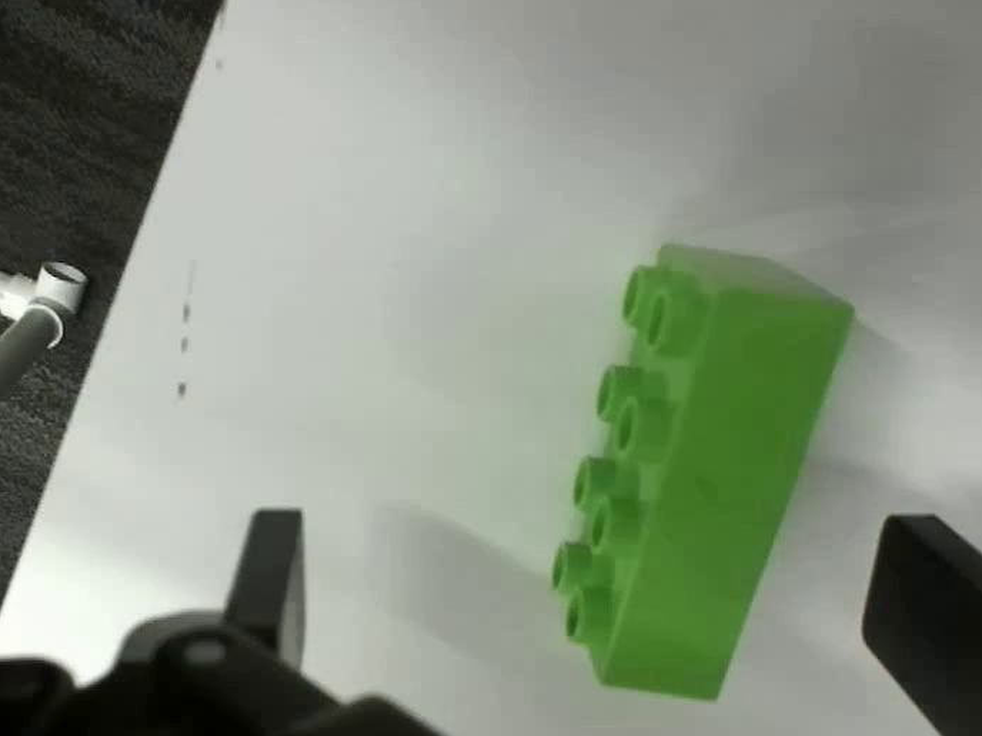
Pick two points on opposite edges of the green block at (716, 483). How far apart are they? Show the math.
Real size ≈ 3.0 cm
Edges: (599, 442), (786, 508)
Size in pixels = sqrt((786 - 599)^2 + (508 - 442)^2) = 198 px
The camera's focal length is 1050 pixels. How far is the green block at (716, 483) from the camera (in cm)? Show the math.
Distance = focal length * real size / size in pixels = 1050 * 3.0 / 198 = 15.9 cm
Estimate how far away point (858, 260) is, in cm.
17.3
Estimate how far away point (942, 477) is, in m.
0.19
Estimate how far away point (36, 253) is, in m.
0.92
